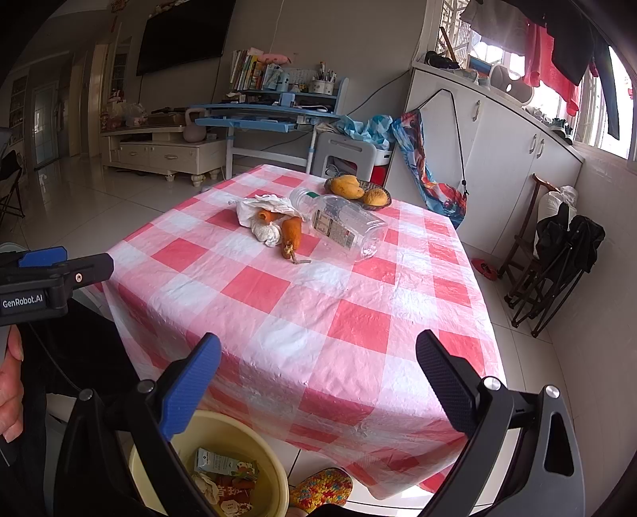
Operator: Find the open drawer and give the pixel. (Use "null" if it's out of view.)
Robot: null
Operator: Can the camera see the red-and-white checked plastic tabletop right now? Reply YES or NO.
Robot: YES
